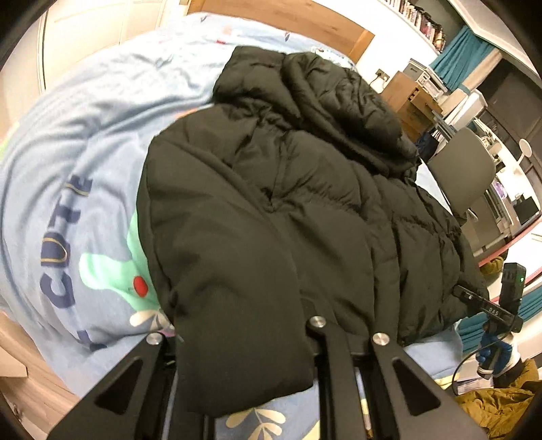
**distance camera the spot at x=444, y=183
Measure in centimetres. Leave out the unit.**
93.0

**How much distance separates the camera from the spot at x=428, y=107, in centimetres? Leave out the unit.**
125.9

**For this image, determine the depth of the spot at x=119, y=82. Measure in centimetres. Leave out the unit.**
23.9

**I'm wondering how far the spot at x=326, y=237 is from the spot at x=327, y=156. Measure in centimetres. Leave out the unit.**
10.2

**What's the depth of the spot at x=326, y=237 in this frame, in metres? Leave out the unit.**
0.175

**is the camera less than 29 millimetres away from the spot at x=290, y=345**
no

